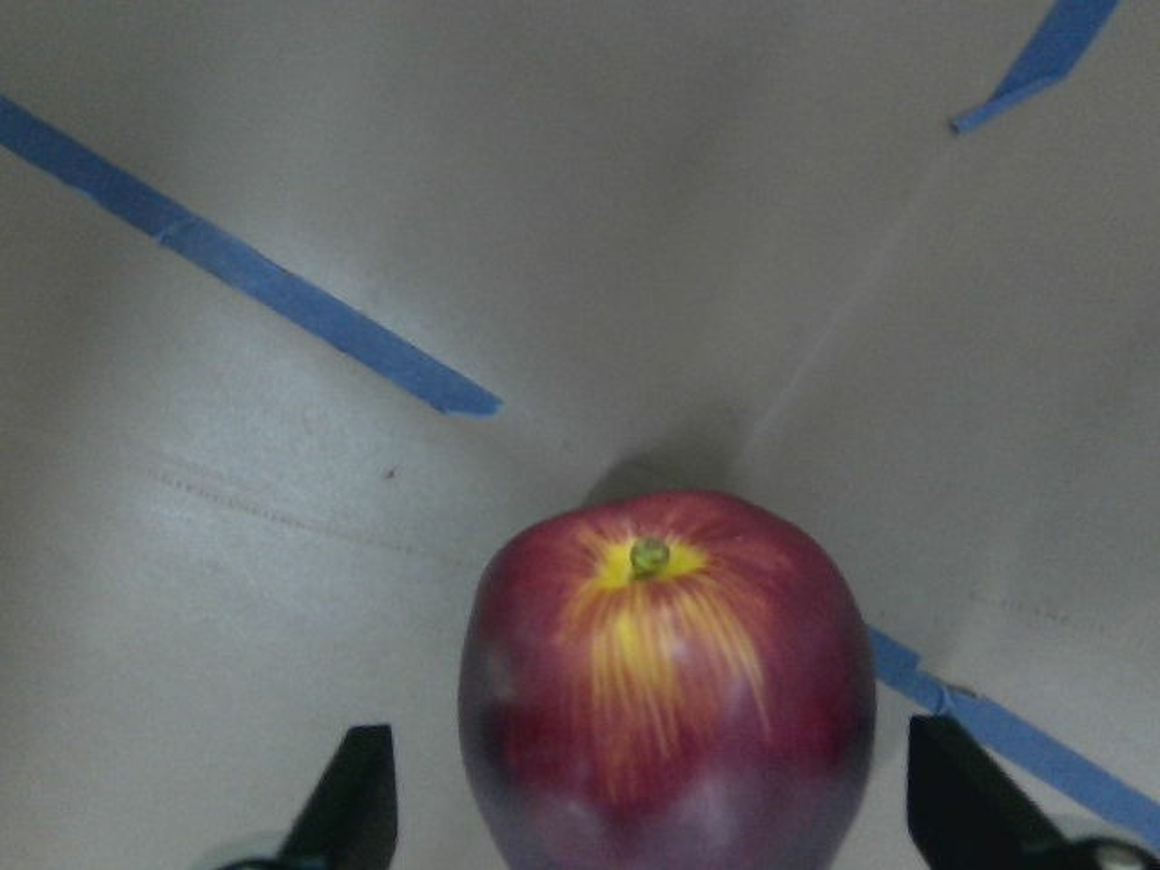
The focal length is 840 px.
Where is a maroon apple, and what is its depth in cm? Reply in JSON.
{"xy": [666, 678], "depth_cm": 12.2}
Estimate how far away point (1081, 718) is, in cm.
18.6
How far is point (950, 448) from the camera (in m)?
0.177
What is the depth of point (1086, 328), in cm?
16.8
